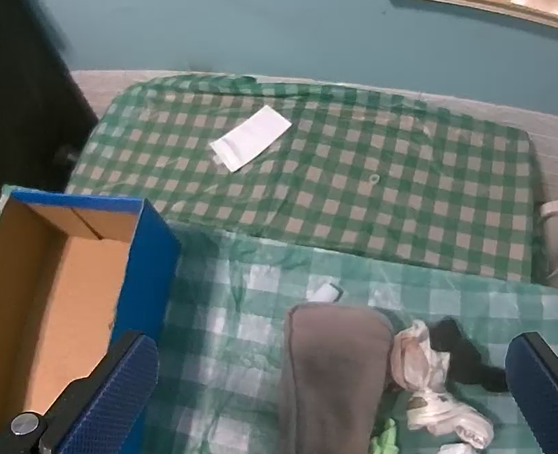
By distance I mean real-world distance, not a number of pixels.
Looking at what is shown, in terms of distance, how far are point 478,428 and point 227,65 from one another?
1009mm

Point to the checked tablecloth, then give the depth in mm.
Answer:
(240, 268), 495 mm

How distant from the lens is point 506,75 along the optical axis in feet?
2.649

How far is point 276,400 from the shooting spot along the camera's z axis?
16.40 inches

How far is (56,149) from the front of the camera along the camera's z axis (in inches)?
49.97

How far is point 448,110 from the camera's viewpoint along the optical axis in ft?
3.115

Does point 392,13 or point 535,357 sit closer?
point 535,357

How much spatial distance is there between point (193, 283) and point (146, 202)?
121 millimetres

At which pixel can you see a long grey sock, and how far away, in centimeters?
[330, 397], 36.6 centimeters

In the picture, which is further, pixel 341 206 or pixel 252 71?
pixel 252 71

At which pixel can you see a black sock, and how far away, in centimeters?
(462, 355), 37.8 centimeters

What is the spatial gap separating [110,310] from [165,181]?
57.8 centimetres

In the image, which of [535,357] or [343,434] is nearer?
[535,357]

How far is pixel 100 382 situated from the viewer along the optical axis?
3.42 inches

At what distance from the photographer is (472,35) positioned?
29.51 inches

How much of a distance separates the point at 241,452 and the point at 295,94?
2.825 feet

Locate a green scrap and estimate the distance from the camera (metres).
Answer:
[384,446], 0.360 metres

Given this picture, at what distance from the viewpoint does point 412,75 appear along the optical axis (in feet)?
2.994

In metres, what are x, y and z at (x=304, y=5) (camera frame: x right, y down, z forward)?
(0.044, -0.481, 0.820)

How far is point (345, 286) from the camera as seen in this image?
46.5cm

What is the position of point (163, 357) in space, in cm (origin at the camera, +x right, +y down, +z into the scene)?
(-13.6, 14.9, 45.6)
